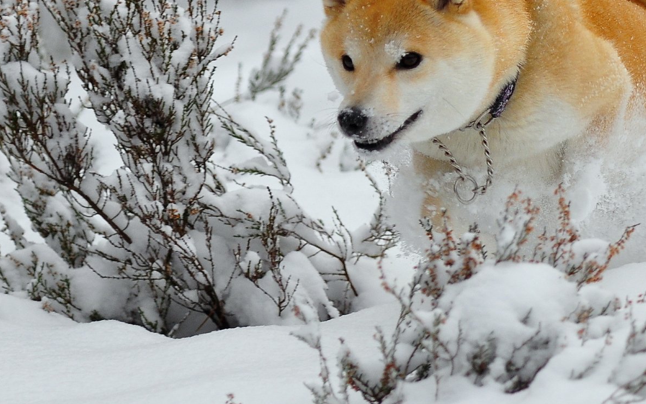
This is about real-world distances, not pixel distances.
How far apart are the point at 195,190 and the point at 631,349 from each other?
2581mm

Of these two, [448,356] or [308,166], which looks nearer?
[448,356]

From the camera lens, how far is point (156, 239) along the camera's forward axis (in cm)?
552

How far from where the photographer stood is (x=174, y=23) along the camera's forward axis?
5.18 metres

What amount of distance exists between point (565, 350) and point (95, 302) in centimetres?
280

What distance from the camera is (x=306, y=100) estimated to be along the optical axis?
12.8 meters

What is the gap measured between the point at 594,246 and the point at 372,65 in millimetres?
1778

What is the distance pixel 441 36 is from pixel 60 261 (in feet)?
5.42

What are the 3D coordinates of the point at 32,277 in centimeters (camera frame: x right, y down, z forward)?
(-104, 27, 571)

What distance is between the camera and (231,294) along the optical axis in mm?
5608

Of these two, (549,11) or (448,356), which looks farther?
(549,11)

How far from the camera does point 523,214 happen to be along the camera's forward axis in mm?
3812

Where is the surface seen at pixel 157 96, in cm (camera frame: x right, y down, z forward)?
(-53, -33, 509)

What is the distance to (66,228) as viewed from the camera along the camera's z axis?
19.7 ft

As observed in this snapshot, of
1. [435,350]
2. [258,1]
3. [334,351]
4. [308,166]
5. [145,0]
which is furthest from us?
[258,1]

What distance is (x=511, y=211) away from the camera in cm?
448

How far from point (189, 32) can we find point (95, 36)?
31 cm

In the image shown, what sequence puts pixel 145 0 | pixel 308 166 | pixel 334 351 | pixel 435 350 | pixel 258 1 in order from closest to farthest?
pixel 435 350 → pixel 334 351 → pixel 145 0 → pixel 308 166 → pixel 258 1

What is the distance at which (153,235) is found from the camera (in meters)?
5.55

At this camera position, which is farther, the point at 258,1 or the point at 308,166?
the point at 258,1

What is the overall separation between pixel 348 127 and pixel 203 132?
0.63 m

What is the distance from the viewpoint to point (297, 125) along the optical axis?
1043 cm

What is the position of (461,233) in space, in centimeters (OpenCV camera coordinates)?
(51, 12, 597)
